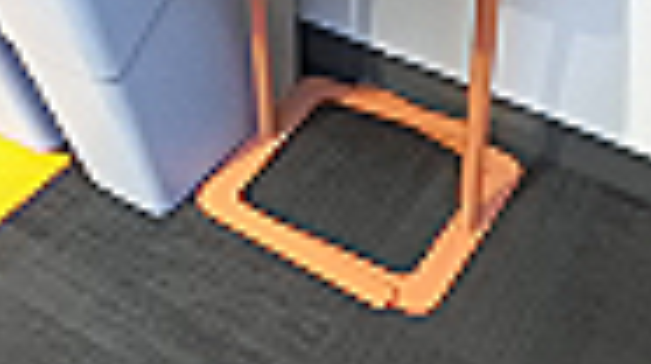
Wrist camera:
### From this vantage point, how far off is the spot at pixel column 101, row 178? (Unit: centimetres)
113.1 cm

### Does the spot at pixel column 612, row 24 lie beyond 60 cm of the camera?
Yes

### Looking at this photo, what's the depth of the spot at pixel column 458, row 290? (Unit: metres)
1.022 m

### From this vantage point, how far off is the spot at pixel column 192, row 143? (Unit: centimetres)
108.8 cm

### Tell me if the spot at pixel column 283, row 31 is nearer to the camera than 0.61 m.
No

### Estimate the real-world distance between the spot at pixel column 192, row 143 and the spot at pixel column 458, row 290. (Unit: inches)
20.0 in

